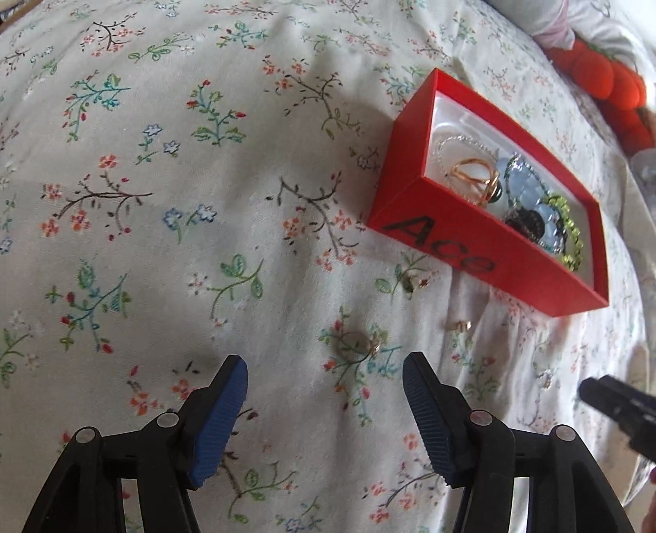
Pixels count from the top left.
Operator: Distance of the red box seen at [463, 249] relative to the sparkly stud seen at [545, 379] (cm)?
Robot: 14.0 centimeters
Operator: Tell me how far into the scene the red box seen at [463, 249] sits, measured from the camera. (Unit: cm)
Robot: 15.3 centimeters
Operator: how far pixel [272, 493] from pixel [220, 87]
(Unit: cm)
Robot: 21.6 centimeters
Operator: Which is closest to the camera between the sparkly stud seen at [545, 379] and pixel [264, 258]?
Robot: Pixel [264, 258]
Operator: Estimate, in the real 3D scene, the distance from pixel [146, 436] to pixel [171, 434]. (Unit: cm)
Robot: 0.8 centimeters
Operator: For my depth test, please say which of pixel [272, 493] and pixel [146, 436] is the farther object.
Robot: Pixel [272, 493]
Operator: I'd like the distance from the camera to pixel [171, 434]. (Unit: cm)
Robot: 6.4 centimeters
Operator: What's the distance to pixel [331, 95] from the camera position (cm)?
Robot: 16.9 centimeters
